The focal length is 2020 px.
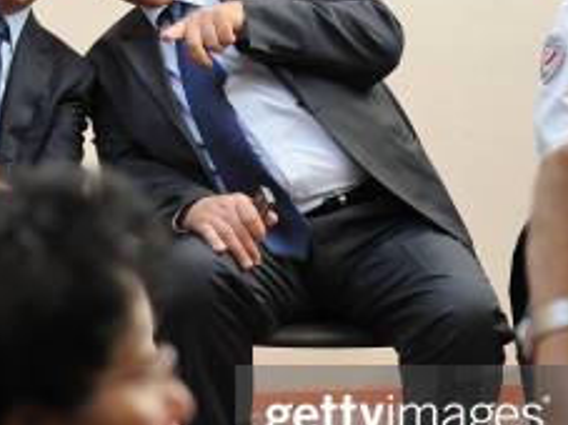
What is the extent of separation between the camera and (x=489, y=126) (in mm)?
5949

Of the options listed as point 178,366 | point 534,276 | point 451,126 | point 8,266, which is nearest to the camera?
point 8,266

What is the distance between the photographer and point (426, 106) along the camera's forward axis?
5.91m

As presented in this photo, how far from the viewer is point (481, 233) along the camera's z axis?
596 cm

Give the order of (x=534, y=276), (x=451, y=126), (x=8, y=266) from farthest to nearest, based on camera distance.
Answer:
(x=451, y=126) > (x=534, y=276) > (x=8, y=266)

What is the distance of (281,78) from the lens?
171 inches

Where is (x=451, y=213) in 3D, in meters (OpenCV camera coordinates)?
(0.35, 0.00, 4.33)

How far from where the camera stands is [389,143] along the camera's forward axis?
14.2 ft

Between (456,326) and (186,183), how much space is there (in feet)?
2.13

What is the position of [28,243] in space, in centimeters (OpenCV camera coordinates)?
(-16, 2, 124)

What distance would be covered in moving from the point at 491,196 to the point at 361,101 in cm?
167

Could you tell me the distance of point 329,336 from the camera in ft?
13.6

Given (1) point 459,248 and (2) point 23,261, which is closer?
(2) point 23,261

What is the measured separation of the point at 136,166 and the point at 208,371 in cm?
55

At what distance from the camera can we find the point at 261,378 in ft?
19.1

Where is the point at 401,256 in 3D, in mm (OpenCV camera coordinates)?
(240, 90, 4183)

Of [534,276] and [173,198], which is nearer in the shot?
[534,276]

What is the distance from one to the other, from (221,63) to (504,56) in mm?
1763

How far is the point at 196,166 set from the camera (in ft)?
14.2

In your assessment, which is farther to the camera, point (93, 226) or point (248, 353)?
point (248, 353)

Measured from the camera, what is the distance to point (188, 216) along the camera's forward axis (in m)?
4.19

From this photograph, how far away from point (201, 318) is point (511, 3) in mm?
2212

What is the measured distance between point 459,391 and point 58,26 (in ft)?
6.75
